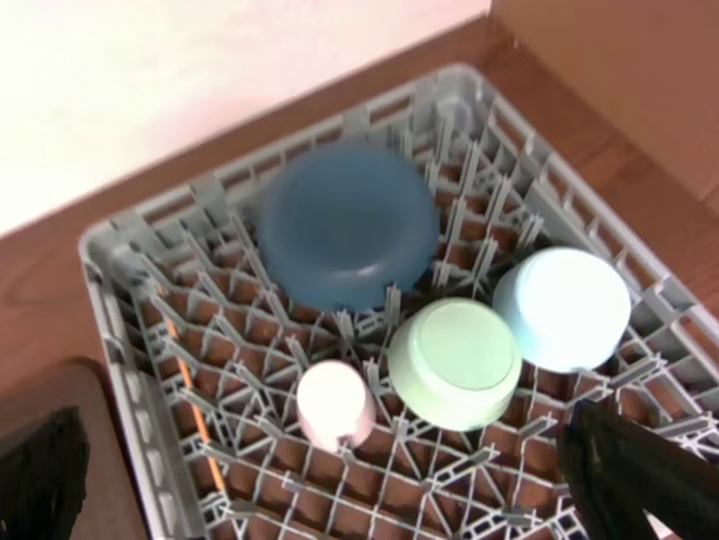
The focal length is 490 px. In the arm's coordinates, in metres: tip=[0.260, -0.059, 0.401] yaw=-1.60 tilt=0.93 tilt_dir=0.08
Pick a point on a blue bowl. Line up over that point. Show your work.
Blue bowl: at (348, 227)
Spot straight below the gripper: (378, 511)
Gap right in the picture: about -0.015 m
Gap up in the picture: about 0.251 m
Picture right, in the arm's axes = (cos(yaw), sin(yaw)) = (cos(-1.60), sin(-1.60)) = (-0.029, -1.000)
Picture up, in the arm's axes = (-sin(yaw), cos(yaw)) = (1.000, -0.029)
Move = gap right * picture right + gap up * picture up = -0.015 * (-0.029, -1.000) + 0.251 * (1.000, -0.029) = (0.251, 0.008) m
Goal = tip + move = (0.260, -0.059) + (0.251, 0.008) = (0.511, -0.051) m
Distance to move = sqrt(0.251^2 + 0.008^2) = 0.251 m
Lined up before the move (within 0.02 m)? 0.251 >= 0.02, so no
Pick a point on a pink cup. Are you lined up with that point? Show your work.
Pink cup: at (336, 402)
Spot straight below the gripper: (378, 511)
Gap right in the picture: about -0.028 m
Gap up in the picture: about 0.077 m
Picture right, in the arm's axes = (cos(yaw), sin(yaw)) = (cos(-1.60), sin(-1.60)) = (-0.029, -1.000)
Picture up, in the arm's axes = (-sin(yaw), cos(yaw)) = (1.000, -0.029)
Move = gap right * picture right + gap up * picture up = -0.028 * (-0.029, -1.000) + 0.077 * (1.000, -0.029) = (0.078, 0.026) m
Goal = tip + move = (0.260, -0.059) + (0.078, 0.026) = (0.338, -0.033) m
Distance to move = sqrt(0.078^2 + 0.026^2) = 0.082 m
Lined up (within 0.02 m)? 0.082 >= 0.02, so no
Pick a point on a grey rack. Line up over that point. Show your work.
Grey rack: at (432, 482)
Spot straight below the gripper: (378, 511)
Gap right in the picture: about 0.050 m
Gap up in the picture: about 0.023 m
Picture right, in the arm's axes = (cos(yaw), sin(yaw)) = (cos(-1.60), sin(-1.60)) = (-0.029, -1.000)
Picture up, in the arm's axes = (-sin(yaw), cos(yaw)) = (1.000, -0.029)
Move = gap right * picture right + gap up * picture up = 0.050 * (-0.029, -1.000) + 0.023 * (1.000, -0.029) = (0.022, -0.051) m
Goal = tip + move = (0.260, -0.059) + (0.022, -0.051) = (0.282, -0.110) m
Distance to move = sqrt(0.022^2 + (-0.051)^2) = 0.056 m
Lined up before the move (within 0.02 m)? 0.056 >= 0.02, so no
